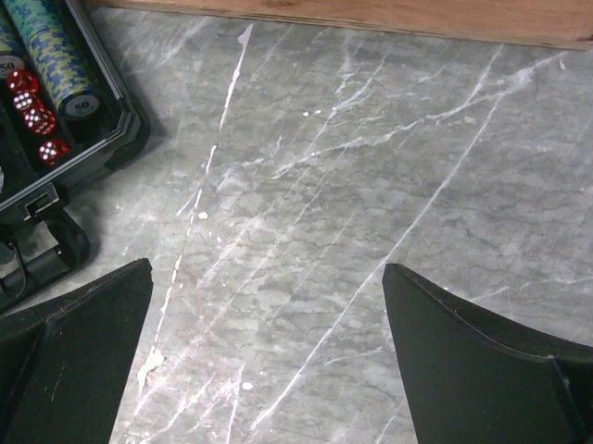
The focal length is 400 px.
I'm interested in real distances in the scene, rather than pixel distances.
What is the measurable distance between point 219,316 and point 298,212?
0.353ft

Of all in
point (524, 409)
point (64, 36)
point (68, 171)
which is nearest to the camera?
point (524, 409)

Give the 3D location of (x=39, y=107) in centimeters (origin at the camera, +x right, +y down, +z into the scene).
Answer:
(-22.5, -10.0, 33.9)

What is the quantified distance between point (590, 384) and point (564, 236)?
1.013ft

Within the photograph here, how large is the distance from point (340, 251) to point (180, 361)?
0.159 metres

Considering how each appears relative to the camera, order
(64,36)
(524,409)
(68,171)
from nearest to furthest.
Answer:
(524,409) < (68,171) < (64,36)

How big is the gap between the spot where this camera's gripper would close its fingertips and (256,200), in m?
0.191

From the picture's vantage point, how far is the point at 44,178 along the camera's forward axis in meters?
0.299

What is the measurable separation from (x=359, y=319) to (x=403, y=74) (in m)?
0.205

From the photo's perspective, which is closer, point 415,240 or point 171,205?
point 415,240

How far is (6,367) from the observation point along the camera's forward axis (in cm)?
7.0

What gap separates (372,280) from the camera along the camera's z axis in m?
0.319

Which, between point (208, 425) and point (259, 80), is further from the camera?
point (259, 80)

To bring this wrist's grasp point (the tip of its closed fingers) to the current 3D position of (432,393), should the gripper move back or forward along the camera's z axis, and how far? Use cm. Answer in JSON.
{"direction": "back", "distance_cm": 4.6}

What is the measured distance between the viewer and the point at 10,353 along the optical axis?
70mm

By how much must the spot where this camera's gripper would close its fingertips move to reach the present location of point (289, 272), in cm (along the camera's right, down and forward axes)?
(0.6, 2.3, 17.7)

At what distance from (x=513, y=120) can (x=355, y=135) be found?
12.5 cm

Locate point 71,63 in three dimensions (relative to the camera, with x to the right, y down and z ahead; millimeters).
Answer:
(-183, -130, 317)

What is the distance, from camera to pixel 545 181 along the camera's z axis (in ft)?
1.039

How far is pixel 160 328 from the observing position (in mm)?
330

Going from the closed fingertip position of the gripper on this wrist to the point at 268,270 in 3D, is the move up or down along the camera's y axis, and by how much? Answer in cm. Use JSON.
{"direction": "down", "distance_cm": 2.2}

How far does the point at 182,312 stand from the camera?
1.082ft

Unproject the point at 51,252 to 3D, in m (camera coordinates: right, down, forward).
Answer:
(-0.203, 0.025, 0.323)

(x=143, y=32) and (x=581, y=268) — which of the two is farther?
(x=143, y=32)

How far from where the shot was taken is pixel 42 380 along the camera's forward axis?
0.080 meters

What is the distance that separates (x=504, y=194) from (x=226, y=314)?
24.0cm

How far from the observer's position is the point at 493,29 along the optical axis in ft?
1.066
